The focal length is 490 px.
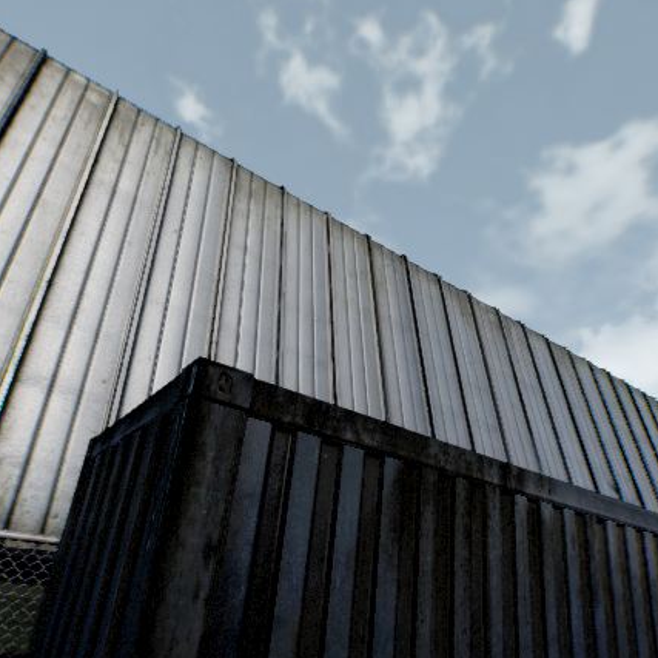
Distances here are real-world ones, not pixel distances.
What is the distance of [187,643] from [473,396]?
42.1ft

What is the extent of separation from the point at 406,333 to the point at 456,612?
35.6ft

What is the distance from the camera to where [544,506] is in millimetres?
3512

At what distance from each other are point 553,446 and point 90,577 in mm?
15072

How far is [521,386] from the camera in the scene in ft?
51.9

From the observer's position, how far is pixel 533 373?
16.8m

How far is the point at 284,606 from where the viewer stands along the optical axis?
2147 millimetres

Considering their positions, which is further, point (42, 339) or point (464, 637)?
point (42, 339)

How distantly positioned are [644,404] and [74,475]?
2323cm

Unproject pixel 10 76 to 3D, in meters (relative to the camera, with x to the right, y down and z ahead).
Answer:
(-6.09, -4.76, 9.80)

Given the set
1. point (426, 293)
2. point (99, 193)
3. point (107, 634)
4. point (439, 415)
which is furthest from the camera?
point (426, 293)

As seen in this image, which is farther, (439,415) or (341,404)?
(439,415)

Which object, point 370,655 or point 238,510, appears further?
point 370,655

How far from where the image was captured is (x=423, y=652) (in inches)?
98.2

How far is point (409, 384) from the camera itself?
1227 centimetres

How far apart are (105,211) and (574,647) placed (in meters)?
9.59

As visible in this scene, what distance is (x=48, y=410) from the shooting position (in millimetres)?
6843

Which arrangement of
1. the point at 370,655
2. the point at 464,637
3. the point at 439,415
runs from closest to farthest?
1. the point at 370,655
2. the point at 464,637
3. the point at 439,415

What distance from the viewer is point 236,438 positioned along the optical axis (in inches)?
88.0

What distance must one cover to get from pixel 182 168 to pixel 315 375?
5533 millimetres

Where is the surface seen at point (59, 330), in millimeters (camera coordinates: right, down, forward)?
(-4194, 47, 7598)

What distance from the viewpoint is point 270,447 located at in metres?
2.39

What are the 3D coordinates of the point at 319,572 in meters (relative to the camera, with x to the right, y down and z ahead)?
(-0.05, 1.21, 2.33)
